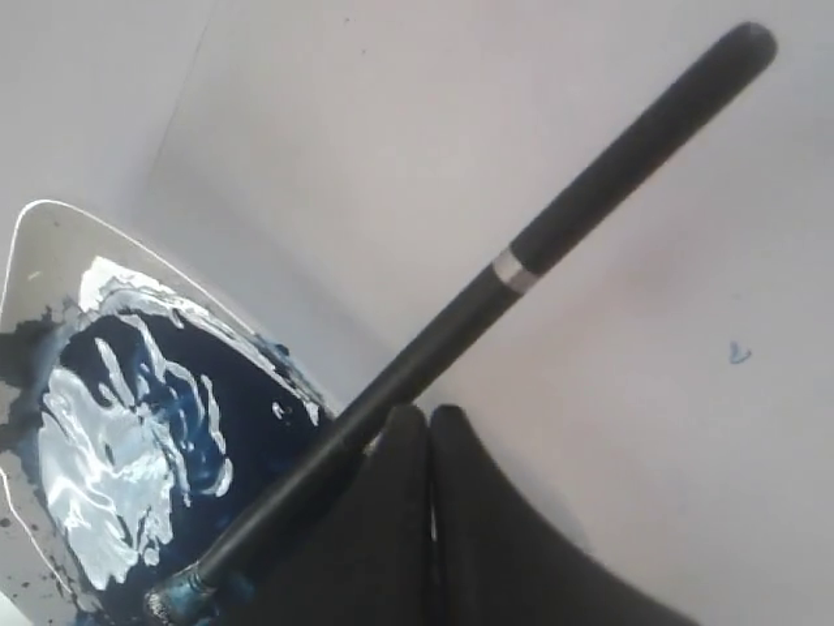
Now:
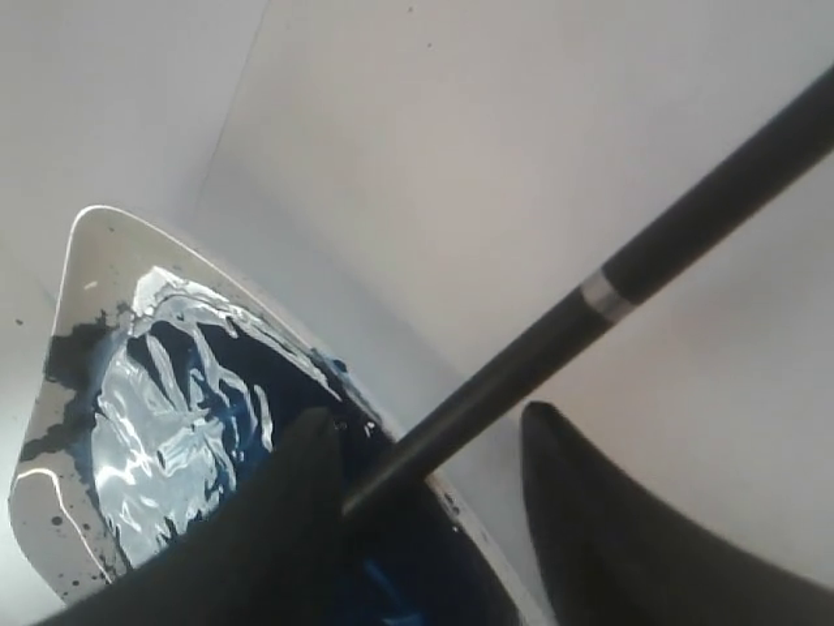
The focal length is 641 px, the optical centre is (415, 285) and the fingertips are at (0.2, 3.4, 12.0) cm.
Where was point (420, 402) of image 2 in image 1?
[360, 376]
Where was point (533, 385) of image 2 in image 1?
[456, 355]
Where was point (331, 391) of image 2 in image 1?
[275, 376]
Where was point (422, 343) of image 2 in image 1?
[361, 326]
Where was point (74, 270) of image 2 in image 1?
[19, 267]
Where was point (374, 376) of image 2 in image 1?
[316, 360]
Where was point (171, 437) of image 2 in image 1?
[119, 433]
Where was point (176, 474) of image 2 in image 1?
[126, 469]
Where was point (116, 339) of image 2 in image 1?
[62, 335]
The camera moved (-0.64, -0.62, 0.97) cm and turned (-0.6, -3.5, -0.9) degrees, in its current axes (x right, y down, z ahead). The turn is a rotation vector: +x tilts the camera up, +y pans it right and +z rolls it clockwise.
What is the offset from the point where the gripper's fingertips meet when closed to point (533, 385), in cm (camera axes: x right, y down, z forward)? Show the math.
In image 1: (456, 355)
Lens distortion: small
Corrected for the turn = (456, 355) rotated by (0.6, 3.5, 0.9) degrees = (494, 350)
Shift in x = 494 − 533 = -39 px
Pixels from centre = 494 − 415 = 79 px
Depth = (focal length × move right − pixels from centre × move ahead) ÷ shift = (641 × (-0.64) − 79 × 0.97) ÷ (-39) = (-410.24 − 76.63) ÷ (-39) = -486.87 ÷ (-39) = 12.5 cm
Right of the camera = (x − centre x) × depth ÷ focal length = (533 − 415) × 12.5 ÷ 641 = 2.3 cm
Down from the camera = (y − centre y) × depth ÷ focal length = (385 − 285) × 12.5 ÷ 641 = 2.0 cm
Offset = (right, down, depth) − fingertips = (2.3, 2.0, 12.5) − (0.2, 3.4, 12.0) = (2.1, -1.4, 0.5) cm
Between the fingers? maybe
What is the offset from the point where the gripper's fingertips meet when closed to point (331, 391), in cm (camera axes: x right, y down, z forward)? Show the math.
In image 1: (275, 376)
Lens distortion: small
Corrected for the turn = (275, 376) rotated by (0.6, 3.5, 0.9) degrees = (314, 366)
Shift in y = 366 − 391 = -25 px
Pixels from centre = 366 − 285 = 81 px
Depth = (focal length × move down − pixels from centre × move ahead) ÷ shift = (641 × (-0.62) − 81 × 0.97) ÷ (-25) = (-397.42 − 78.57) ÷ (-25) = -475.99 ÷ (-25) = 19.0 cm
Right of the camera = (x − centre x) × depth ÷ focal length = (331 − 415) × 19.0 ÷ 641 = -2.5 cm
Down from the camera = (y − centre y) × depth ÷ focal length = (391 − 285) × 19.0 ÷ 641 = 3.1 cm
Offset = (right, down, depth) − fingertips = (-2.5, 3.1, 19.0) − (0.2, 3.4, 12.0) = (-2.7, -0.3, 7.0) cm
Between the fingers? no
